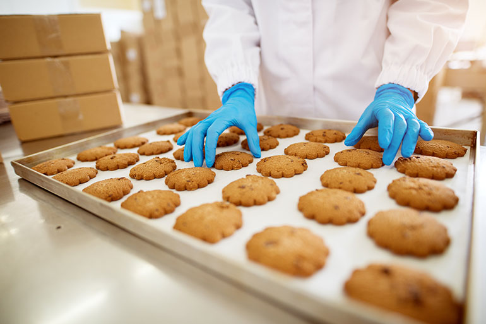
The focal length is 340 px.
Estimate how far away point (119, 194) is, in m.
0.572
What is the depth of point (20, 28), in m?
0.898
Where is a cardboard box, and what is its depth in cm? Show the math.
Pixel: (65, 115)
Edge pixels: (12, 122), (120, 107)
Span in pixels = sqrt((120 - 12)^2 + (122 - 107)^2) = 109 px
Actual span ≈ 31.8 cm
Depth = focal length * actual span / span in pixels = 340 * 31.8 / 109 = 99.2 cm
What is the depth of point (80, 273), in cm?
41.9
